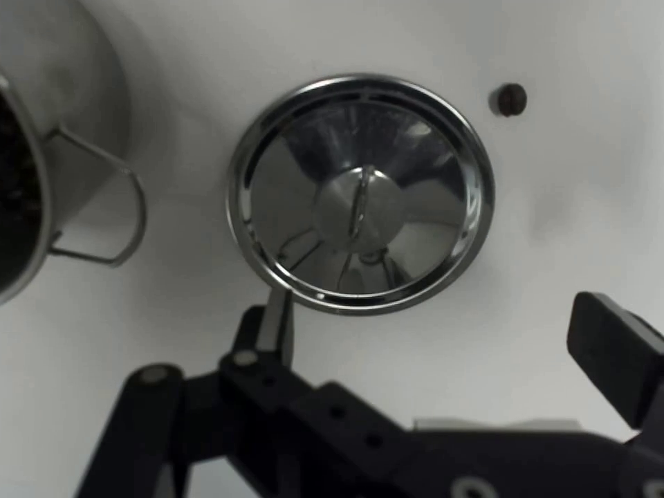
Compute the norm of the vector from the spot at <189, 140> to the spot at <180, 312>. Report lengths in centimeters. 8.2 cm or so.
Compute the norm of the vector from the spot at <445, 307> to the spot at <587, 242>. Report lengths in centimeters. 6.4 cm or so.
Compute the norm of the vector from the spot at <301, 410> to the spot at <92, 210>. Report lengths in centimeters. 15.0 cm or so.
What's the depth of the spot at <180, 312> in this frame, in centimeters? It's 22.8 cm away.
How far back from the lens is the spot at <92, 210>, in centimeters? That's 20.2 cm.
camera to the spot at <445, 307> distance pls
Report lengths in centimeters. I'd say 22.4 cm.
